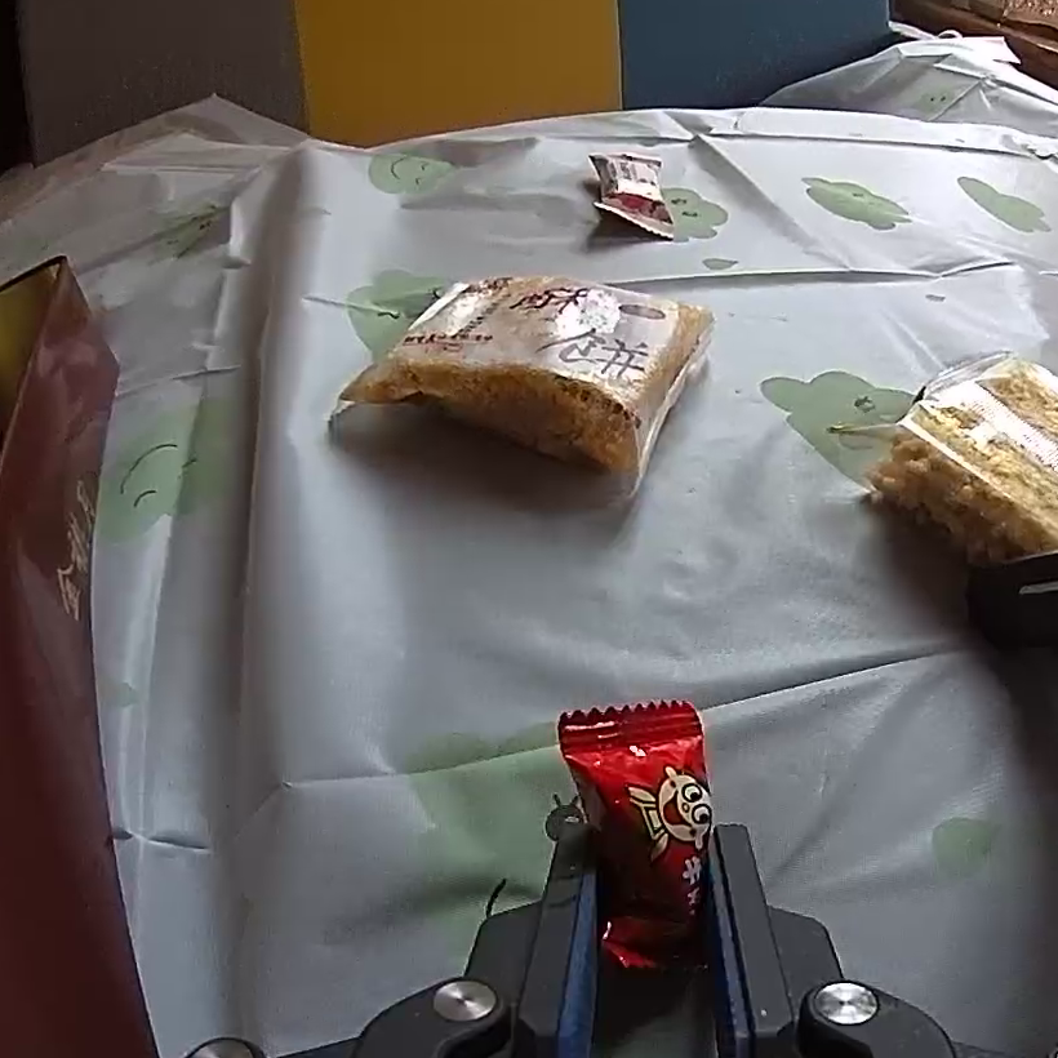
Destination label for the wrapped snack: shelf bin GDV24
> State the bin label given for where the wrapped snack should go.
Shelf bin GDV24
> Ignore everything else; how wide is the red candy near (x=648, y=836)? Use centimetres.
1.6
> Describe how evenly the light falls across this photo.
The light is uneven, with bright sheen on parts of the tablecloth and darker shadows around the edges and beneath items.
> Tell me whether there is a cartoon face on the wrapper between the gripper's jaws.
Yes, the wrapper has a cartoon face on it.
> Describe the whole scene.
A gripper holds a small wrapped item over a table covered with a wrinkled, pale cloth patterned with green shapes. Other packaged snacks rest on the cloth, and a dark red object stands along the left edge. Behind the table are gray, yellow and blue panels.
